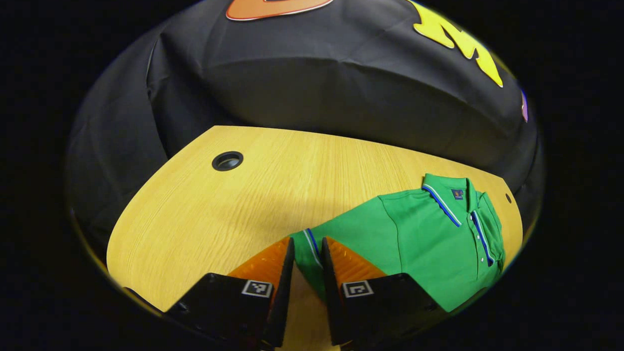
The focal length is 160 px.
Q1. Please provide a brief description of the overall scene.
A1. The photo is a wide, fisheye view of a surface with a garment lying on it and a dark fabric backdrop behind. The backdrop carries colourful shapes, and the two jaws of a gripper reach in from the lower edge.

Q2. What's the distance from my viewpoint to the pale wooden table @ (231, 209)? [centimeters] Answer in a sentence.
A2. In camera coordinates, the pale wooden table @ (231, 209) has a depth of 15.9 cm.

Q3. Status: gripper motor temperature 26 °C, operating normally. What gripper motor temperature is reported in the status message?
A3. 26 °C

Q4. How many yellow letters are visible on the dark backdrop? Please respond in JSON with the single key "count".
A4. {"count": 1}

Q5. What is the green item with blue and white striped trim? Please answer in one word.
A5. Shirt

